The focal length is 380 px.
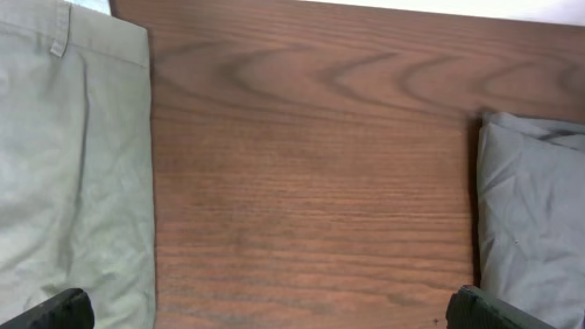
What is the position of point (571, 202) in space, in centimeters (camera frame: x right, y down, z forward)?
(33.0, 4.5, 46.0)

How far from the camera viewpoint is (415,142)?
1.440 feet

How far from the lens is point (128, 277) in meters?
0.303

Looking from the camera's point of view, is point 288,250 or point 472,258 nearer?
point 288,250

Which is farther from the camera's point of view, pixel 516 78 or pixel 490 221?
pixel 516 78

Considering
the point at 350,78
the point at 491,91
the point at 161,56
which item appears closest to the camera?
the point at 161,56

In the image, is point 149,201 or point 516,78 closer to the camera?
point 149,201

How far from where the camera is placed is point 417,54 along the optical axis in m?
0.479

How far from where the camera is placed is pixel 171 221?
346 millimetres

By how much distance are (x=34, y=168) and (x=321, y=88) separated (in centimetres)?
29.0

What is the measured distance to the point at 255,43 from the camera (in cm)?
42.6

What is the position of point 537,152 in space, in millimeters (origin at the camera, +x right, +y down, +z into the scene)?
(286, -14, 455)

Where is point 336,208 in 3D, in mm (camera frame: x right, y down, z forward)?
(44, 45, 391)

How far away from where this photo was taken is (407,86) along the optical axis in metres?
0.460

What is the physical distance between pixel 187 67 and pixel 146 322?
25.1 cm

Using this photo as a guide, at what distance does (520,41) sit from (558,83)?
0.076 metres

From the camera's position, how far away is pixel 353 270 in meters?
0.376

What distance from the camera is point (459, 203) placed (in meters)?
0.429

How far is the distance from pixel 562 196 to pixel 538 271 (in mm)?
97

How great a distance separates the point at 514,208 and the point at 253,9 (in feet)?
1.219

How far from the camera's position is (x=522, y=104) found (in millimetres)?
496

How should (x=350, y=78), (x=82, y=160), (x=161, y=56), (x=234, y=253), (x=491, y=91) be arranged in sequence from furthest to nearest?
(x=491, y=91) > (x=350, y=78) > (x=161, y=56) > (x=234, y=253) > (x=82, y=160)

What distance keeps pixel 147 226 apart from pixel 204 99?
144mm
